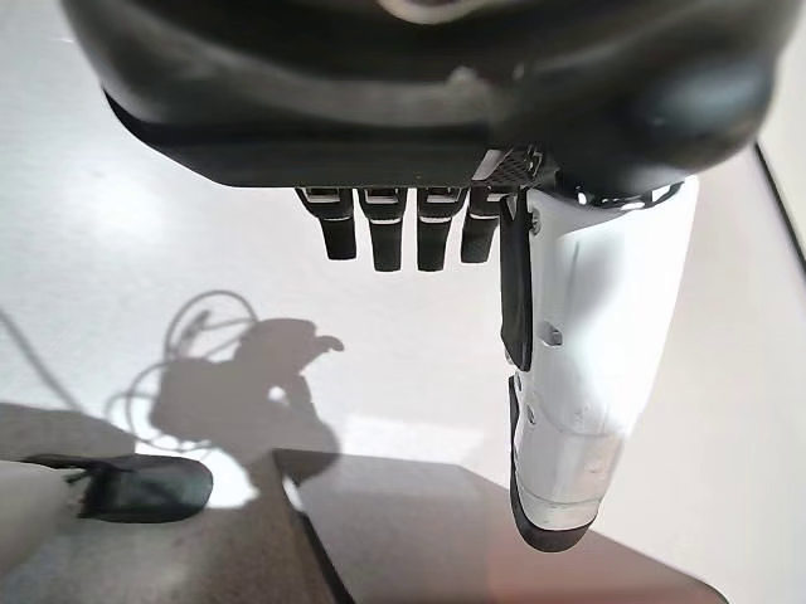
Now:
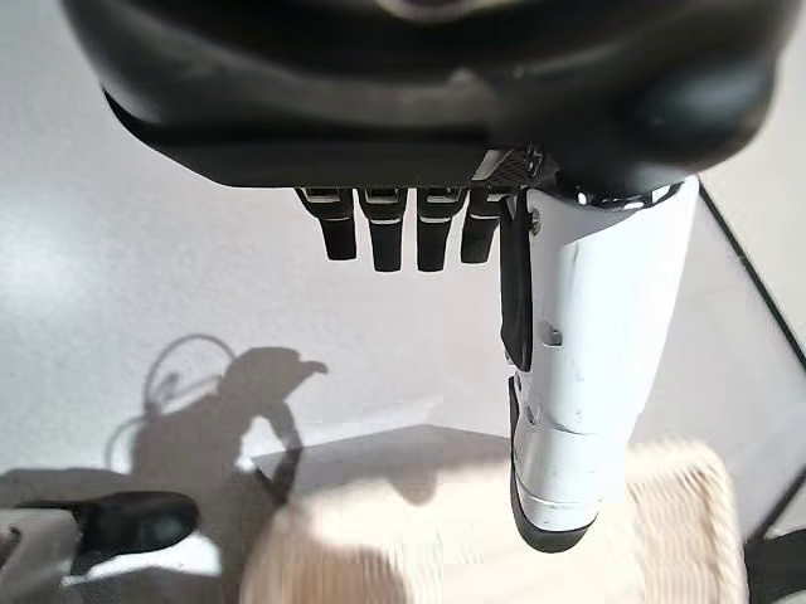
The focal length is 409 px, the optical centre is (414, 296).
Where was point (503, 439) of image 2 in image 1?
hidden
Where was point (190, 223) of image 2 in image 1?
hidden
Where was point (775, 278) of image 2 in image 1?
out of view
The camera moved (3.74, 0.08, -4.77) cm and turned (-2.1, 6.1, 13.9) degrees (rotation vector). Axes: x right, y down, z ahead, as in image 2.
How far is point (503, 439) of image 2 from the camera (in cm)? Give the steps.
Match in image 1: hidden, so can't triangulate
Depth by eye ≈ 71.2 cm
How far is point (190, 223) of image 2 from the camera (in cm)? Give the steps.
Match in image 1: hidden, so can't triangulate
Depth by eye ≈ 60.8 cm
